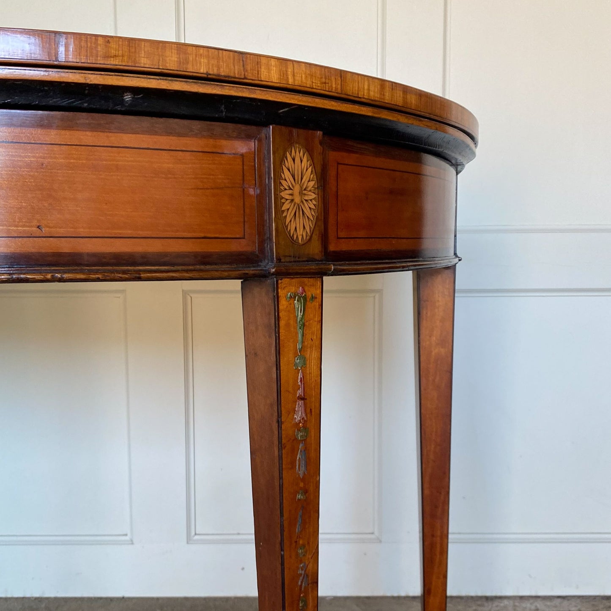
Question: the inlaid oval fan motif at x=298, y=194, width
Answer: 0.030 meters.

Question: How long is the inlaid oval fan motif at x=298, y=194 in actual size?
Answer: 0.082 meters.

Question: Please tell me the depth of the inlaid oval fan motif at x=298, y=194 as seen from the camera.
Answer: 0.712 meters.

